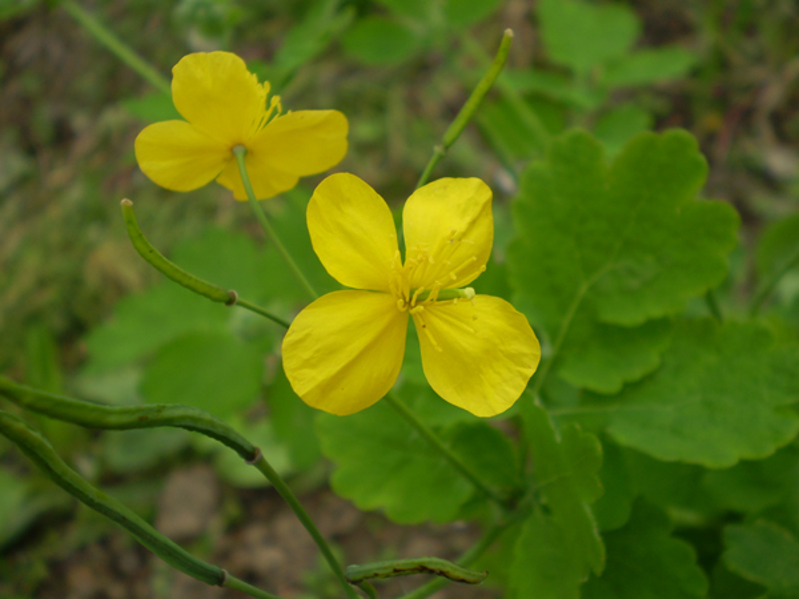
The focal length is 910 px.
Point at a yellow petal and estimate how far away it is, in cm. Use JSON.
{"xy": [477, 353], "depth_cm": 8.2}
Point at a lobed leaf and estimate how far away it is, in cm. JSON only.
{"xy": [614, 250], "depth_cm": 10.2}
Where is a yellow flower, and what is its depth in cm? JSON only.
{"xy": [394, 290], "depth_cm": 8.5}
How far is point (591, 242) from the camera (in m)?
0.102
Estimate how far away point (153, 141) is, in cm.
8.4
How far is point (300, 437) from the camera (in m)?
0.137
